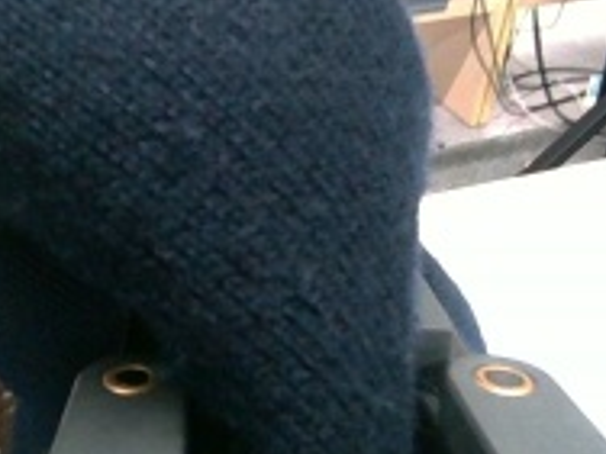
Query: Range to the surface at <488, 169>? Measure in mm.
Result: About 1832 millimeters.
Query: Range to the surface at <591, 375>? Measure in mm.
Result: About 482 millimeters.
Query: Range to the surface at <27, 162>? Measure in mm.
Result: About 68 millimeters.
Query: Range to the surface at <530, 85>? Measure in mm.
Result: About 2119 millimeters.
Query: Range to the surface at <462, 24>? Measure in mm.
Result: About 1866 millimeters.
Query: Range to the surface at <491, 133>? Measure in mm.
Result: About 1965 millimeters.
